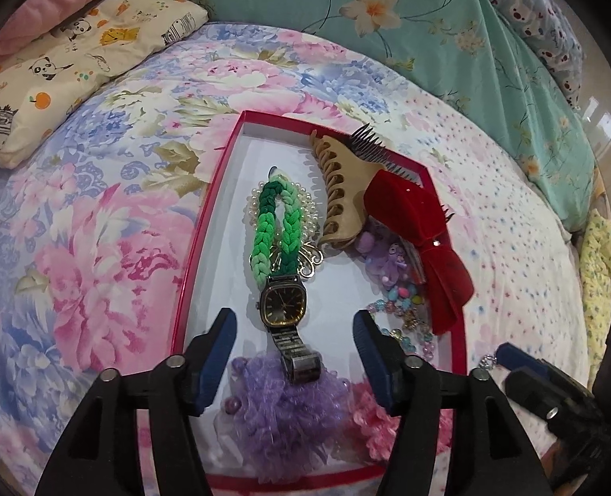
Query: The purple frilly scrunchie at <290, 410> and the floral quilt at <107, 236>: which one is nearer to the camera? Reply in plain English.
Result: The purple frilly scrunchie sits closer.
Query: hey which is further back, the shallow red-rimmed tray at <202, 236> or the spot at pixel <269, 48>
Reply in plain English.
Result: That would be the spot at pixel <269, 48>.
Query: The wristwatch at <284, 307> — depth? (in mm) Reply in plain English.
Result: It's about 145 millimeters away.
Query: What is the true 3D distance from the shallow red-rimmed tray at <202, 236> to the spot at pixel <316, 458>? (in mm) Reply in plain English.
Result: My estimate is 155 millimeters.
